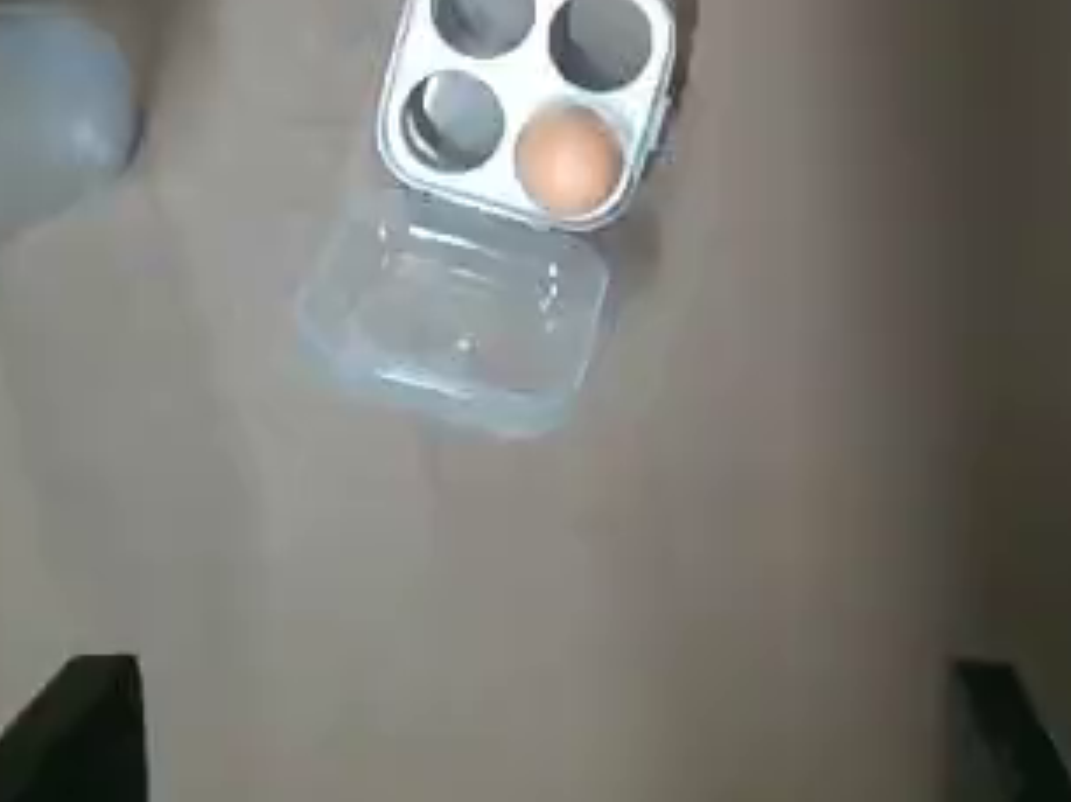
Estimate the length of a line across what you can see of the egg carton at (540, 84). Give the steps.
True size ≈ 10.9 cm
Edges: (396, 42), (664, 121)
Size in the image = √((664 - 396)² + (121 - 42)²) = 279 px
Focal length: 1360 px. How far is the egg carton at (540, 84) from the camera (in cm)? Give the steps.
Depth = focal length · true size / size in the image = 1360 · 10.9 / 279 = 53.1 cm
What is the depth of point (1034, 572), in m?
0.600
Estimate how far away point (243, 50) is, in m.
0.558
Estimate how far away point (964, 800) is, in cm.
12.9
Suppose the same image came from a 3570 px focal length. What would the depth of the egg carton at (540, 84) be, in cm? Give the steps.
Depth = focal length · true size / size in the image = 3570 · 10.9 / 279 = 139.5 cm
